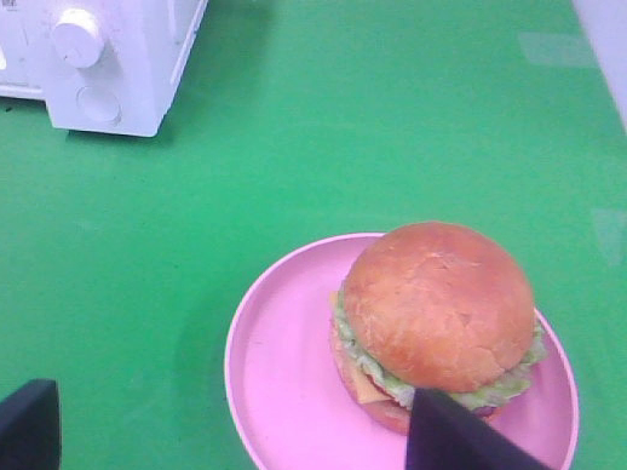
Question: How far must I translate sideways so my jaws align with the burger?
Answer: Right: 95 mm.

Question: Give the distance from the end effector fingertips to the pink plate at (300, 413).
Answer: 236 mm.

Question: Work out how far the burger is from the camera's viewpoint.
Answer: 286 mm.

